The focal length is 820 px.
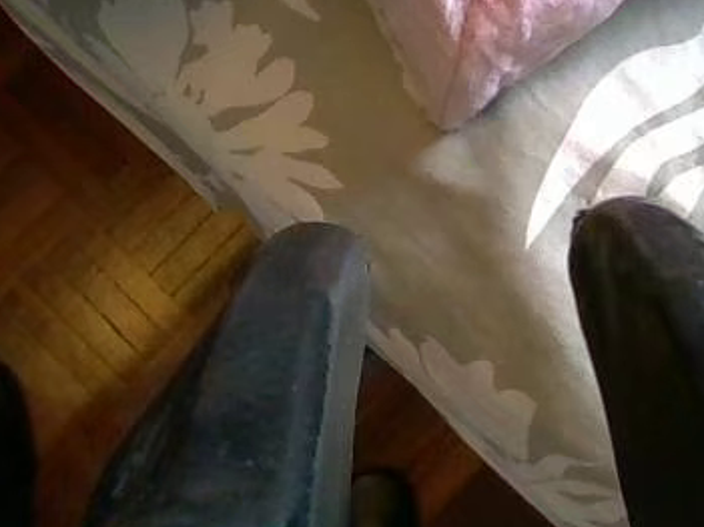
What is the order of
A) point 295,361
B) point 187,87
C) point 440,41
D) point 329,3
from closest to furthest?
point 295,361 < point 440,41 < point 329,3 < point 187,87

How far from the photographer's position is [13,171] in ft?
2.344

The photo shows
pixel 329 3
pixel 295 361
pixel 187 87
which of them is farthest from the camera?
pixel 187 87

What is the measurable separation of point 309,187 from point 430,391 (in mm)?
91

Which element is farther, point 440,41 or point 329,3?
point 329,3

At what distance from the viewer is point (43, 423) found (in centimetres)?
70.8

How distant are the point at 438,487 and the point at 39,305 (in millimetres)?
363

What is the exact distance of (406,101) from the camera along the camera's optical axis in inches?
9.55

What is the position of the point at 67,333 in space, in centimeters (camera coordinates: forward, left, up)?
(70.7, 23.2, -5.6)

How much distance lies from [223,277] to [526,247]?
476mm

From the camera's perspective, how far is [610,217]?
94 millimetres

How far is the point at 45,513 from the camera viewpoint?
708mm

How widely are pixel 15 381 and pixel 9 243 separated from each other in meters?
0.114

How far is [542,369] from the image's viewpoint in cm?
25.8

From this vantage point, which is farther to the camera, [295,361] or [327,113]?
[327,113]

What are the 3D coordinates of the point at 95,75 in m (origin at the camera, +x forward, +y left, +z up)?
(0.319, 0.098, 0.073)

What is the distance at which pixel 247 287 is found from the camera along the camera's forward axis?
0.079 metres

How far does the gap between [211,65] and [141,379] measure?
475 millimetres

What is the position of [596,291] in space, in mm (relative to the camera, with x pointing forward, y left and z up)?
(94, -29, -3)

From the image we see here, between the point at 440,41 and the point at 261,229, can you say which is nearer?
the point at 440,41

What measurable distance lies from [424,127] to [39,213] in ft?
1.790

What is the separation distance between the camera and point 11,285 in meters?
0.713

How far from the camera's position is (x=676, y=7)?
0.228 metres
